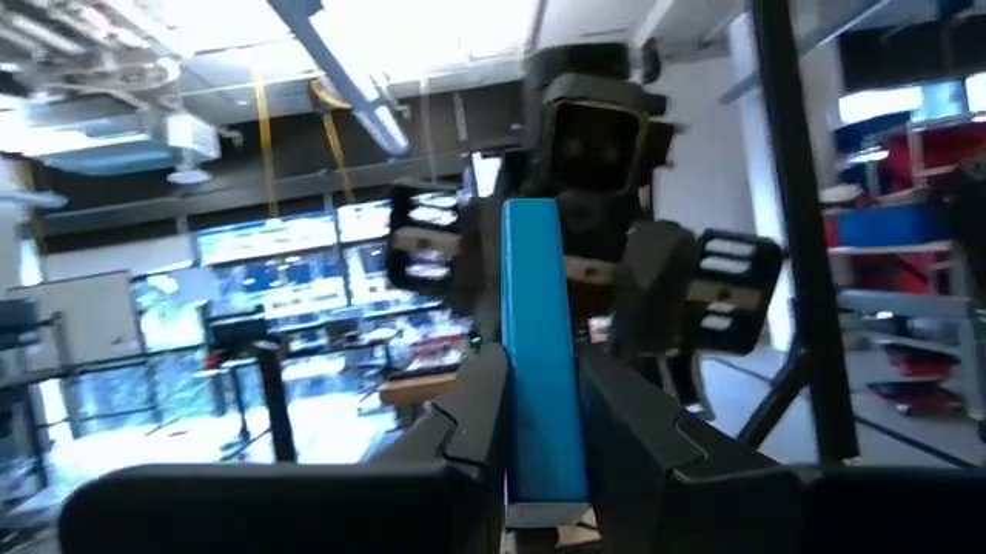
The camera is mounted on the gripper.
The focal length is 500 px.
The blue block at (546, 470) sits 8.8 centimeters from the camera.
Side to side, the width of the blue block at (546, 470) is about 1.4 centimeters.
